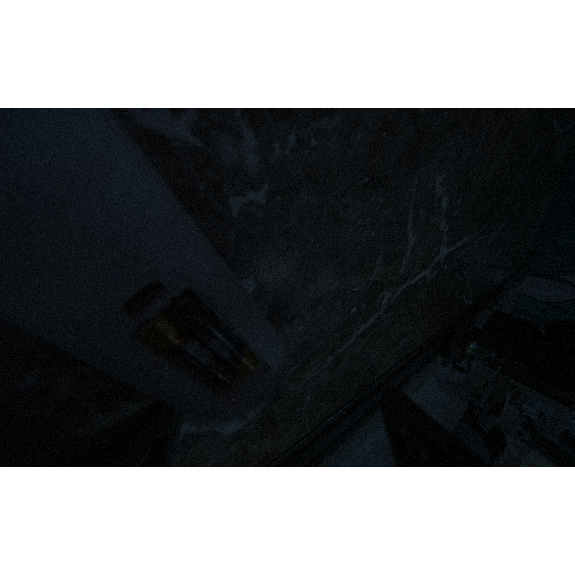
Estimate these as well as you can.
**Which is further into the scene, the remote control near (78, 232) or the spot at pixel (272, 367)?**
My answer is the spot at pixel (272, 367).

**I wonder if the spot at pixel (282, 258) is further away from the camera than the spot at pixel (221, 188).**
yes

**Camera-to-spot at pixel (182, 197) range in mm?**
It's roughly 72 mm from the lens.

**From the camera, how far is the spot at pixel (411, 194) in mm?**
Looks like 143 mm.

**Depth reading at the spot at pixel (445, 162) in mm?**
About 154 mm.

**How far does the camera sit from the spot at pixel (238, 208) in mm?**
It's 83 mm away.

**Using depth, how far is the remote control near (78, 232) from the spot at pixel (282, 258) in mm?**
Best guess: 74 mm.

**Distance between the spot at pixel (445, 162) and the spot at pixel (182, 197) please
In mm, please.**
Around 189 mm, point to point.

